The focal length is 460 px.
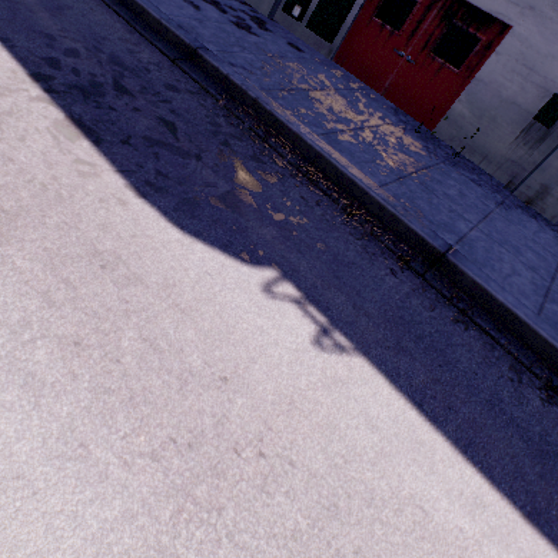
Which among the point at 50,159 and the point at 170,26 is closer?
the point at 50,159

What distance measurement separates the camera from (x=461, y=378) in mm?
4838

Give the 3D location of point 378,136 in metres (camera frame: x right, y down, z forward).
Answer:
(1.75, -2.59, 8.18)

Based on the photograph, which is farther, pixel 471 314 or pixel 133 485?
pixel 471 314

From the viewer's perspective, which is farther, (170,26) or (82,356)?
(170,26)

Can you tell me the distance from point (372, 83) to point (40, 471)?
10.4 metres

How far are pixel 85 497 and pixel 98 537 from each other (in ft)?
0.66

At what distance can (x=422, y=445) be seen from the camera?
13.0 feet

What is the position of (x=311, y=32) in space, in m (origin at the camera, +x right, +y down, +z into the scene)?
(0.78, -6.08, 10.71)

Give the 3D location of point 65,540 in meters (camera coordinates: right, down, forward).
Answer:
(-1.06, 1.27, 2.32)

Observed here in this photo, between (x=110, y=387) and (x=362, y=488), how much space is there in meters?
1.85

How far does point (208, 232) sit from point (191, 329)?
124cm

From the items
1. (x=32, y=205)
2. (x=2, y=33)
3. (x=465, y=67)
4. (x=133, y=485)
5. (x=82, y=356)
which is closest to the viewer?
(x=133, y=485)

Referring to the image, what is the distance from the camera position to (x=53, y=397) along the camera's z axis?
271 cm

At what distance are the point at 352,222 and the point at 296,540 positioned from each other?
3.94 metres

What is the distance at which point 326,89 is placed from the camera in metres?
8.84

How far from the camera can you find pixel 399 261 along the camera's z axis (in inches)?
233

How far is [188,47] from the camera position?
7.17 m

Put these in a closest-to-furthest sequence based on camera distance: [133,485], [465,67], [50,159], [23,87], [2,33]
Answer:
[133,485] → [50,159] → [23,87] → [2,33] → [465,67]

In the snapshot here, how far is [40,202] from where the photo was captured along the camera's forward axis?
11.9 feet

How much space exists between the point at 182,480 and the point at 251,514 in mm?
456

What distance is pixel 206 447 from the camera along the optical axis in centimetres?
301

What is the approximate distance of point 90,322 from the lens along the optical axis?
3157mm
